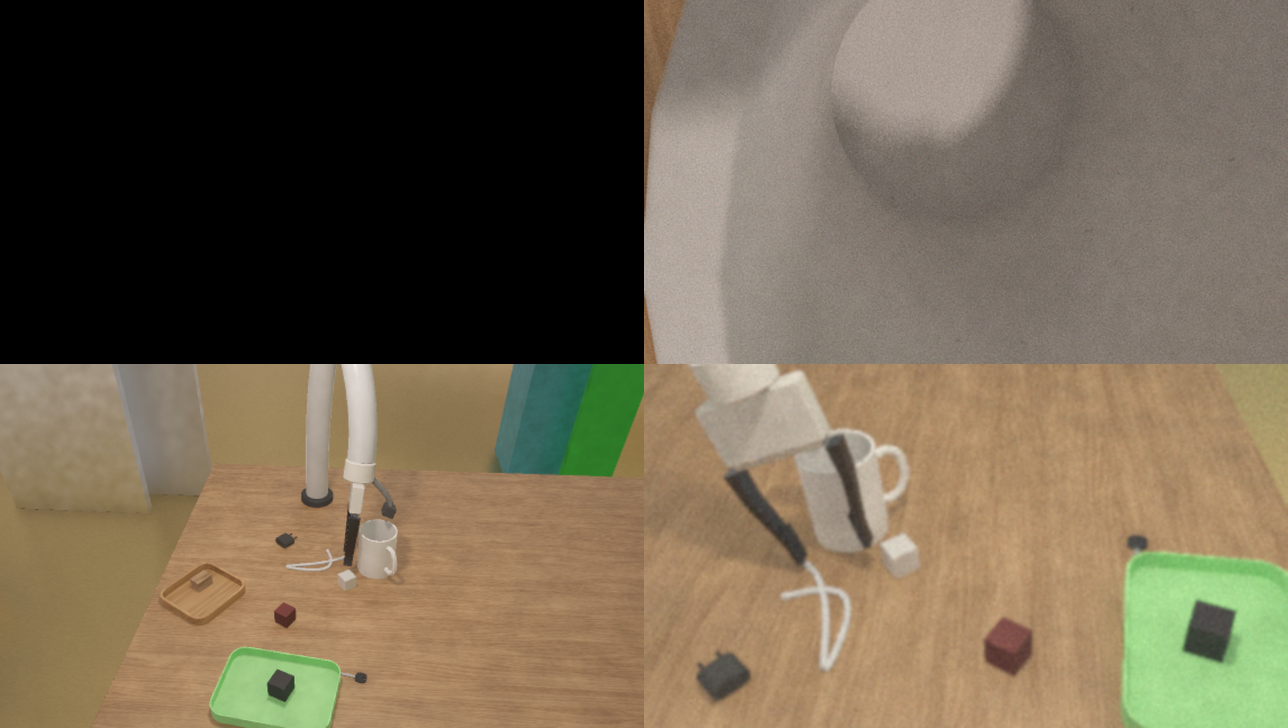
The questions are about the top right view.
Measured from the camera, the farther of pixel 892,235 and pixel 1060,44 is pixel 1060,44.
The distance from the camera to pixel 1018,86 is 0.128 meters.
The scene depth at the mug seen at 970,183 is 0.135 meters.
The z-distance from the camera to pixel 863,99 is 0.117 meters.
Between pixel 1016,78 and pixel 1120,293, the more distant from the lens is pixel 1016,78.
The scene depth at pixel 1002,150 is 0.134 meters.
